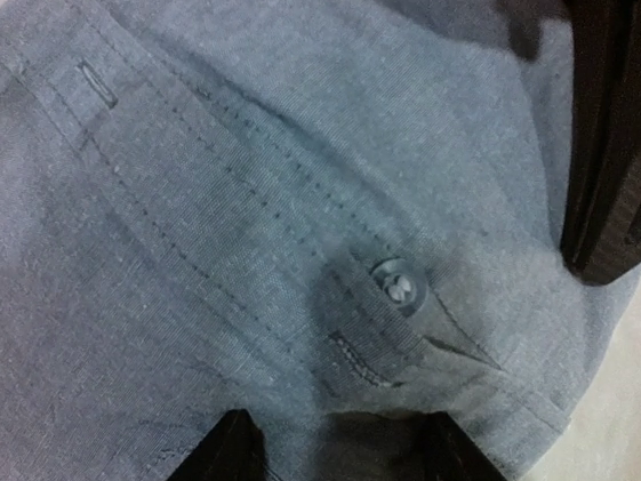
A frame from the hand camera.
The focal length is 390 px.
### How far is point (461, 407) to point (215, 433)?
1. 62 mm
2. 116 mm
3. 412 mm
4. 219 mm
1.

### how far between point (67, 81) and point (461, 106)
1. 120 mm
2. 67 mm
1.

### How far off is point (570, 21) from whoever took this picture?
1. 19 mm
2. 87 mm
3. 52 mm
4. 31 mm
2.

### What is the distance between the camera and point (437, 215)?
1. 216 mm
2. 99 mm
2.

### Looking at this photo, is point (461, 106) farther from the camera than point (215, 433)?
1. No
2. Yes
2.

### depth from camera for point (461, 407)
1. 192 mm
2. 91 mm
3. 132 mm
2.

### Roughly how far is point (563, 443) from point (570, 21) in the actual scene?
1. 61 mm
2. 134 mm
2.

